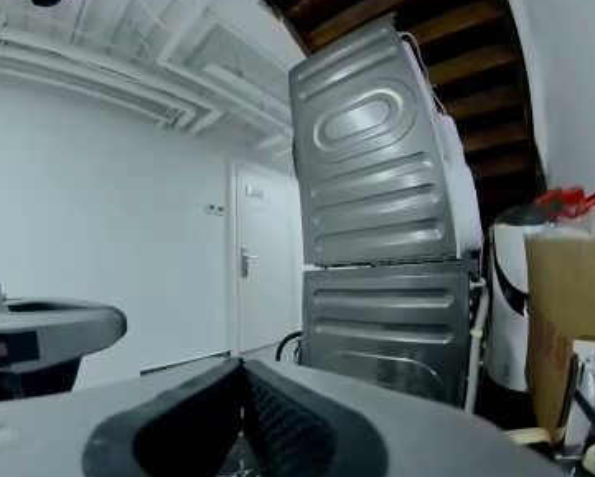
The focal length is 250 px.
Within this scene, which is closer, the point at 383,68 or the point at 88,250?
the point at 383,68

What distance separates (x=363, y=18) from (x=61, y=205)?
2457 millimetres

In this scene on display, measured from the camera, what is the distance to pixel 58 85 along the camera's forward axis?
1.216m

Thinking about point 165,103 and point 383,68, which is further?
point 165,103

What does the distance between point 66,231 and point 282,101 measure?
2192 mm

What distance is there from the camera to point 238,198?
2.677 meters

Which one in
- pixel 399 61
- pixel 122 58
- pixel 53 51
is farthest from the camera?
pixel 122 58

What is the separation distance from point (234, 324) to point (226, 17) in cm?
261.0

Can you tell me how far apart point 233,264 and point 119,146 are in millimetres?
1589

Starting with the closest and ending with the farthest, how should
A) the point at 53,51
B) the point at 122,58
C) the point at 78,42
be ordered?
the point at 53,51
the point at 78,42
the point at 122,58

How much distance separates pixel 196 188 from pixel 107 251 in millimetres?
1055

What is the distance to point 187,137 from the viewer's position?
2247 millimetres

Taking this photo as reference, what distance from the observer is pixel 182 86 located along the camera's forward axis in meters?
1.780

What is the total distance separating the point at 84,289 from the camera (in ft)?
4.521

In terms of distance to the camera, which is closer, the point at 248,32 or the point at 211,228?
the point at 248,32

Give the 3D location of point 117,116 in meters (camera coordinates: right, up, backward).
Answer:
(-1.539, 1.109, -1.683)

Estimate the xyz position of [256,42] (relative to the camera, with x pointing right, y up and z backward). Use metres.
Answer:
(-0.226, 1.399, -1.484)

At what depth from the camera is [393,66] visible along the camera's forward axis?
0.749 meters

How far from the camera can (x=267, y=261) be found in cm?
293.3

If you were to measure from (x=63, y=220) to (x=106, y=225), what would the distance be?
1.102 ft

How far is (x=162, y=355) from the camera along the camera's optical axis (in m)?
1.793

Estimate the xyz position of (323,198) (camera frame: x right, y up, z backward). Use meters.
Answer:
(0.094, 0.138, -0.881)

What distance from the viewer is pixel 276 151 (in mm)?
3144
